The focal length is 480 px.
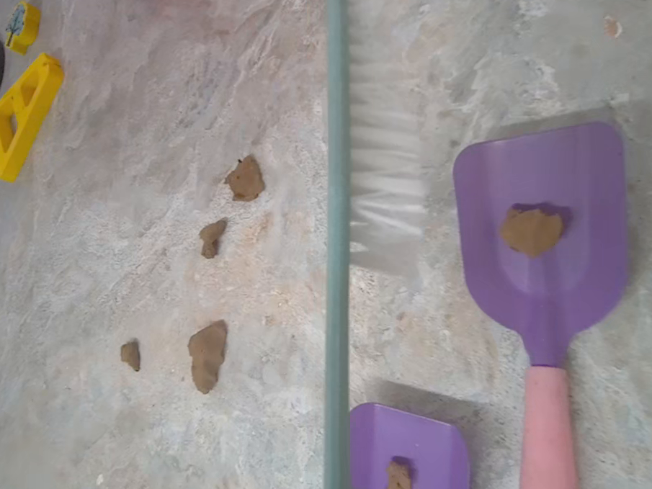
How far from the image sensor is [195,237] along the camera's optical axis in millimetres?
376

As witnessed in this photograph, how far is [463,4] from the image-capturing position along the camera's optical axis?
0.927 feet

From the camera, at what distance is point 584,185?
0.217m

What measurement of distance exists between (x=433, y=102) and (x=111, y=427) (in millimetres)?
340

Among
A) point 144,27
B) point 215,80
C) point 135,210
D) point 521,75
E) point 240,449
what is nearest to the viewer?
point 521,75

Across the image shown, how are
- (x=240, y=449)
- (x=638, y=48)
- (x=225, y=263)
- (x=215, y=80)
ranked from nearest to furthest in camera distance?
(x=638, y=48) < (x=240, y=449) < (x=225, y=263) < (x=215, y=80)

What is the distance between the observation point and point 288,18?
0.358 m

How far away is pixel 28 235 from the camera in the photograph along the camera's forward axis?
520 mm

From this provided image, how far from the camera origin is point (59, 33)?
552mm

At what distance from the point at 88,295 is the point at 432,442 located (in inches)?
13.39

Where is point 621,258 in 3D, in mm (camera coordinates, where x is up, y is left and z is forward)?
(-6, -127, 207)

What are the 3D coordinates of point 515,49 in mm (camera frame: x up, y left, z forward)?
(99, -103, 263)

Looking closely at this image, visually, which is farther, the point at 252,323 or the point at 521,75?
the point at 252,323

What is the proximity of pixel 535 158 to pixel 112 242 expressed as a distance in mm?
357

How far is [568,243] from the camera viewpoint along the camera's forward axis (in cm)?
22.2

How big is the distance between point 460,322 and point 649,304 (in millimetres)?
85

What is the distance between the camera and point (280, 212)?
333mm

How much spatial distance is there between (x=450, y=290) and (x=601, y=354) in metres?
0.076

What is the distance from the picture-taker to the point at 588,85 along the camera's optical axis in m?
0.240

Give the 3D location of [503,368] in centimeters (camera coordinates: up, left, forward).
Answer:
(-5.8, -8.9, 24.2)

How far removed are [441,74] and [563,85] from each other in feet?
0.222

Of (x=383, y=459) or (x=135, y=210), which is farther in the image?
(x=135, y=210)
